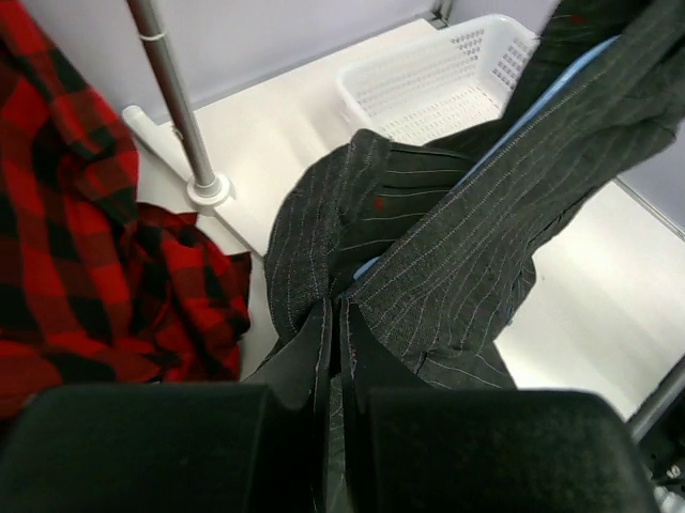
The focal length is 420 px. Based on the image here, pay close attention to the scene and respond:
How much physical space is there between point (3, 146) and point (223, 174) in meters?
0.249

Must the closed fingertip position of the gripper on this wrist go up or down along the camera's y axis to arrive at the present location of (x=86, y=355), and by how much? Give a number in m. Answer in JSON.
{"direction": "down", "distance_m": 0.048}

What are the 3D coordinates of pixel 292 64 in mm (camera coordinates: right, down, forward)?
(-90, -342, 725)

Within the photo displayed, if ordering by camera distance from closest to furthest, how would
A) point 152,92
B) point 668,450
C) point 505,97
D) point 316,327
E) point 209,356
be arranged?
point 316,327, point 209,356, point 668,450, point 152,92, point 505,97

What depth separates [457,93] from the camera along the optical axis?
0.720m

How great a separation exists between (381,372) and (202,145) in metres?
0.448

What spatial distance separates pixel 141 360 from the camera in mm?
325

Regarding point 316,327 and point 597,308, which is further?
point 597,308

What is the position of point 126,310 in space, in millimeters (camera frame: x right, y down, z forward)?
(-217, 50, 414)

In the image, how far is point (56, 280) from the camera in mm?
349

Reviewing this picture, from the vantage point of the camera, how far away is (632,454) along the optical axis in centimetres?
3.2

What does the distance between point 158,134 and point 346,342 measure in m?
0.584

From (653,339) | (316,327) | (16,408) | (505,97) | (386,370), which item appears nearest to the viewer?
(386,370)

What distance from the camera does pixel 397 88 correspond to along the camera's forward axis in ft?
2.143

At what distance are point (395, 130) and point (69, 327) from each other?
518 mm

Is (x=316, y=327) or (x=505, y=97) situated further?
(x=505, y=97)

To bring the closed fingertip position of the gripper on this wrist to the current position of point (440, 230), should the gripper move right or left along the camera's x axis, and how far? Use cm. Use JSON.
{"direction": "right", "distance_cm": 3.8}

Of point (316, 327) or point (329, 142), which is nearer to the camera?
point (316, 327)

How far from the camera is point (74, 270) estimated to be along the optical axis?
0.378m

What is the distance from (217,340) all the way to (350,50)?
58.0cm

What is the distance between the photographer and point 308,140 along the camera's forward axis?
2.098ft

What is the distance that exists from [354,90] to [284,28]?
181 mm

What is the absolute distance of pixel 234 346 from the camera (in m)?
0.448

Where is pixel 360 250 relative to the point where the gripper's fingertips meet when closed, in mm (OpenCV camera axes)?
(8, -23, 22)

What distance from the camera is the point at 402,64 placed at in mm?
625

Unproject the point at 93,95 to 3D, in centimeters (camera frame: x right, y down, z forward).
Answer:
(-27.3, -18.0, 45.0)

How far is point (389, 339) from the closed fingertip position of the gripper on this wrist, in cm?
2.5
